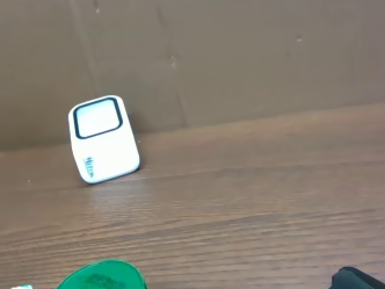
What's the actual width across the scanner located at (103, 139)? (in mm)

90 mm.

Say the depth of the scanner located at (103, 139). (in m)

0.537 m.

